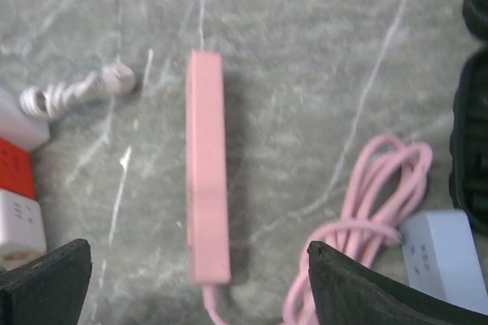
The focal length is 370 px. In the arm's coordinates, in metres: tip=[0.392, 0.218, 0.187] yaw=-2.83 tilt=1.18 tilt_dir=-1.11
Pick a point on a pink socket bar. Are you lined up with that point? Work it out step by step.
Pink socket bar: pixel (209, 248)
Going straight down, the gripper lands at: (275, 279)
Gap right in the image: about -0.040 m
Gap up in the image: about 0.020 m
Image right, in the arm's axes = (cos(yaw), sin(yaw)) = (cos(-2.83), sin(-2.83)) = (-0.952, -0.307)
Image up, in the arm's axes = (-sin(yaw), cos(yaw)) = (0.307, -0.952)
Move = gap right * image right + gap up * image up = -0.040 * (-0.952, -0.307) + 0.020 * (0.307, -0.952) = (0.044, -0.007) m
Goal = tip + move = (0.392, 0.218) + (0.044, -0.007) = (0.436, 0.211) m
Distance to move = sqrt(0.044^2 + (-0.007)^2) = 0.045 m
Lined up (within 0.02 m)? 0.045 >= 0.02, so no
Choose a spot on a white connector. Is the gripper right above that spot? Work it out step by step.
White connector: pixel (2, 233)
Going straight down, the gripper lands at: (275, 279)
Gap right in the image: about -0.229 m
Gap up in the image: about 0.039 m
Image right, in the arm's axes = (cos(yaw), sin(yaw)) = (cos(-2.83), sin(-2.83)) = (-0.952, -0.307)
Image up, in the arm's axes = (-sin(yaw), cos(yaw)) = (0.307, -0.952)
Move = gap right * image right + gap up * image up = -0.229 * (-0.952, -0.307) + 0.039 * (0.307, -0.952) = (0.230, 0.033) m
Goal = tip + move = (0.392, 0.218) + (0.230, 0.033) = (0.622, 0.251) m
Distance to move = sqrt(0.230^2 + 0.033^2) = 0.232 m
Lined up (within 0.02 m)? 0.232 >= 0.02, so no
